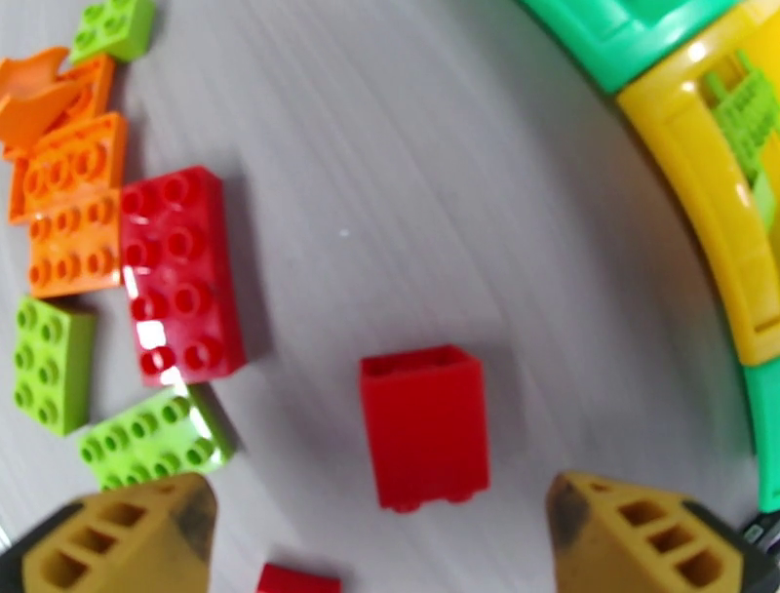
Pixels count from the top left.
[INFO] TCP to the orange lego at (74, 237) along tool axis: 4.6 cm
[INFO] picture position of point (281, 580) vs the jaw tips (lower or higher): Lower
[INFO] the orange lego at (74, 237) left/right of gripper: Left
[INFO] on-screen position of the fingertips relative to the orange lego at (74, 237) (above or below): Below
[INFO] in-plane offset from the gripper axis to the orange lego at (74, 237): Left 10.9 cm, up 5.5 cm
